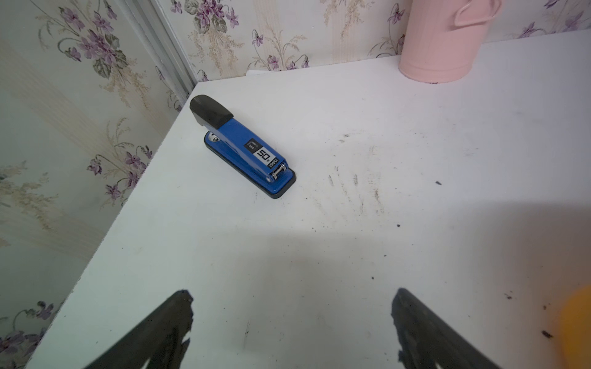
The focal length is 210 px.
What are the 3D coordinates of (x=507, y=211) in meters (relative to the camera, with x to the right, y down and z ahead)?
(0.179, 0.023, 0.171)

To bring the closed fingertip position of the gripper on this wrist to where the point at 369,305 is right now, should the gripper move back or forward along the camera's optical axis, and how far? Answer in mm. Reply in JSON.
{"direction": "forward", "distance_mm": 56}

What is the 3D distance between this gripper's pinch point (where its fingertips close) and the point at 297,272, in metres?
0.082

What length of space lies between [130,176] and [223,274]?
0.863 feet

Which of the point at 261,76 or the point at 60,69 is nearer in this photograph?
the point at 60,69

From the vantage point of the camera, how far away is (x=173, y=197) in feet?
0.823

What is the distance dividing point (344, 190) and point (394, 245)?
0.216 ft

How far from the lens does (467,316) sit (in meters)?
0.138

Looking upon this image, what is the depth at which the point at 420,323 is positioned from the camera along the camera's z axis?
0.076 metres

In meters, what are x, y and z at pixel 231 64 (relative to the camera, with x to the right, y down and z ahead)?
(-0.112, -0.207, 0.389)

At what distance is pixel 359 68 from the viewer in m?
0.340

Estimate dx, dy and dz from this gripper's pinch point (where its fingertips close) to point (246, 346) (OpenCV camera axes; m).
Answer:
(-0.033, 0.062, 0.056)

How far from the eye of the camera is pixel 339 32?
13.43 inches

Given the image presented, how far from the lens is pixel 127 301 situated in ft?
0.615

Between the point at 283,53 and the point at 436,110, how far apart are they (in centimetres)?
26.0

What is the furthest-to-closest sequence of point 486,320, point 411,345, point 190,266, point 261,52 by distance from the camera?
point 261,52 → point 190,266 → point 486,320 → point 411,345

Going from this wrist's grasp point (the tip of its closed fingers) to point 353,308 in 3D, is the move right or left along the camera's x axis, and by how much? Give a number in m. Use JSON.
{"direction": "right", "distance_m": 0.045}

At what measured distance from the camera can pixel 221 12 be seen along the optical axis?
33.3cm

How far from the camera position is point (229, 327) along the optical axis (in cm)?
16.0

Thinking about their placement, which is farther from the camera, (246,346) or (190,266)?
(190,266)

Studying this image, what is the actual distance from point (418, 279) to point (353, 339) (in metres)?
0.063

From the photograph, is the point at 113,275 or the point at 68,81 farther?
the point at 68,81

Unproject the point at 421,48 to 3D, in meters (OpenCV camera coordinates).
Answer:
(0.164, -0.159, 0.262)

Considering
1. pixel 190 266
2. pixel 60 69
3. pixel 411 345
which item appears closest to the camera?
pixel 411 345

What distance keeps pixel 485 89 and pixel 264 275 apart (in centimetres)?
33.3

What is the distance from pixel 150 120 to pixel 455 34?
0.457 metres

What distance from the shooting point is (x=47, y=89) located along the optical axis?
0.239m
